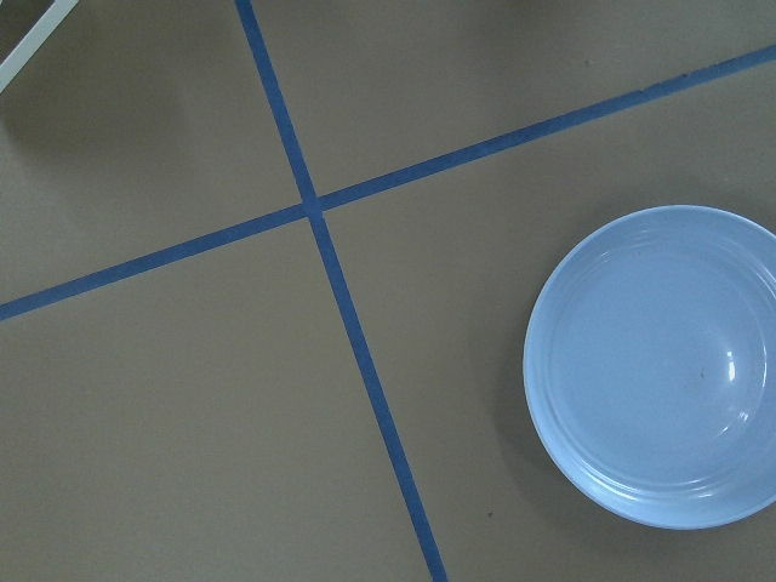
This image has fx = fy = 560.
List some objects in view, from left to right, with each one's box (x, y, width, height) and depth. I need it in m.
white strip: [0, 0, 78, 92]; 0.359 m
light blue bowl: [524, 206, 252, 323]; 0.363 m

